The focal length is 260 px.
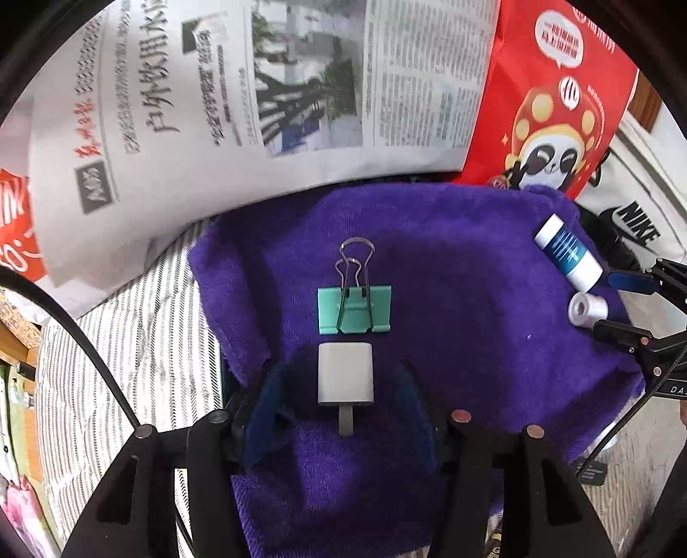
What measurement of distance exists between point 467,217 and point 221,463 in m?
0.223

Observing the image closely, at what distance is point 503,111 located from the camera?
136mm

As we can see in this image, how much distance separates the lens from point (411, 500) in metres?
0.105

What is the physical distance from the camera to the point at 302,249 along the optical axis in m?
0.169

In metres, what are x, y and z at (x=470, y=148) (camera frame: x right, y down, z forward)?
(0.106, -0.120, 0.168)

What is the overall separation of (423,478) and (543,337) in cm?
13.5

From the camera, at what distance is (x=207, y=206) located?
3.89 inches

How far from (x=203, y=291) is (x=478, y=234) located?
208 millimetres

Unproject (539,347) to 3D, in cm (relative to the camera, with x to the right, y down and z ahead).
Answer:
(14.7, 3.7, 15.0)

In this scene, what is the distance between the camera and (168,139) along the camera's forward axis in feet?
0.258

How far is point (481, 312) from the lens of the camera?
0.532ft

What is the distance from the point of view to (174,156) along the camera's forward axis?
0.082 m

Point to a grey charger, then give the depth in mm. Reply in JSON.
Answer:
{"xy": [345, 380], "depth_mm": 114}

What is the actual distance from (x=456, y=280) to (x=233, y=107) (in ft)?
0.576

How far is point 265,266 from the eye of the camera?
0.517 ft

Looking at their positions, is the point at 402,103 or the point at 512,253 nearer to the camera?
the point at 402,103

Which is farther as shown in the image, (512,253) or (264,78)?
(512,253)

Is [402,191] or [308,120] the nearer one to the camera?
[308,120]
